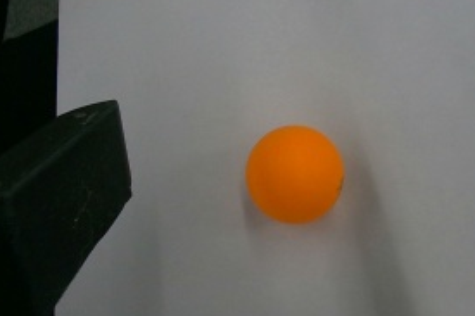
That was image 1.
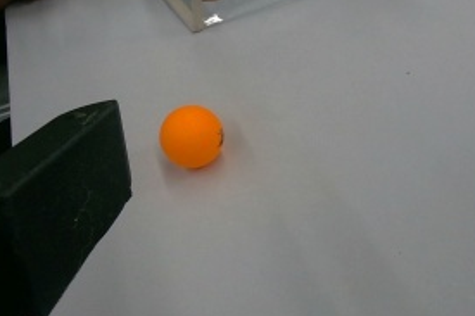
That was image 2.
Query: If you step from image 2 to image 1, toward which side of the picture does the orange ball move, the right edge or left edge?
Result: Right edge.
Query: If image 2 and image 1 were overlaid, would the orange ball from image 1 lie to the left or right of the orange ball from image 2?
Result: Right.
